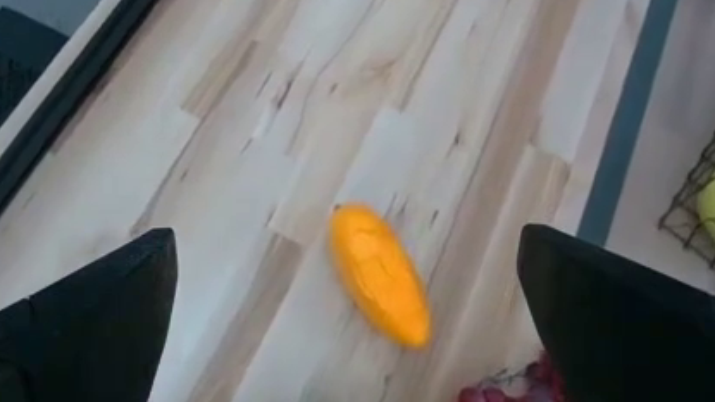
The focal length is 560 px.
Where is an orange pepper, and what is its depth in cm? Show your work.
Location: (378, 271)
Endpoints: (343, 205), (414, 347)
Apparent size = sqrt((414 - 343)^2 + (347 - 205)^2) = 159 px
Physical size ≈ 11.4 cm
Distance from the camera = focal length * physical size / apparent size = 560 * 11.4 / 159 = 40.2 cm
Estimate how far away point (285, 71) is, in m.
0.509
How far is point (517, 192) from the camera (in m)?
0.486
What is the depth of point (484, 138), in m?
0.502
